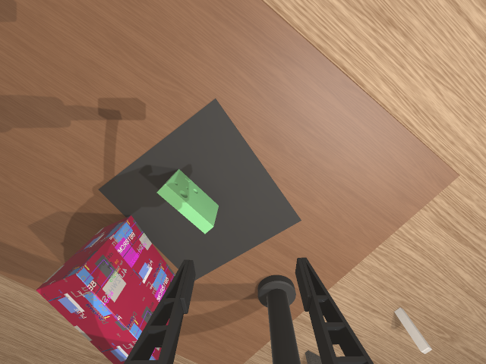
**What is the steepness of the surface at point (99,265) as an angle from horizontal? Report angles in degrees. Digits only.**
90

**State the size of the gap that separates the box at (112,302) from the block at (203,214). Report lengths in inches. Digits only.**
5.2

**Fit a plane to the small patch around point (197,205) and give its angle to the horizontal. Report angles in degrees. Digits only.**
90

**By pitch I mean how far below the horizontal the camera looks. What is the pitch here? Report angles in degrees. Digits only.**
69

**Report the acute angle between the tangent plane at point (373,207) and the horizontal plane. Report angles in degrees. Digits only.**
0

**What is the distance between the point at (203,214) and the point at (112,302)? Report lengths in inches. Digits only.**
7.7

